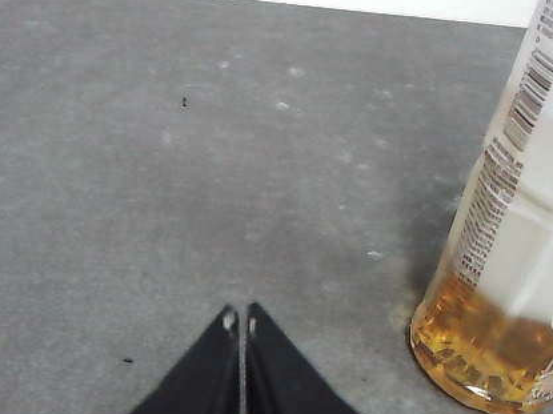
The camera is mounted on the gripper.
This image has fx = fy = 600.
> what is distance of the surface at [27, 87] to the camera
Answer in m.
Roughly 0.445 m from the viewpoint.
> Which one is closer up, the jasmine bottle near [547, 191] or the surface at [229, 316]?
The surface at [229, 316] is in front.
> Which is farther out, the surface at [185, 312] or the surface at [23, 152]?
The surface at [23, 152] is deeper.
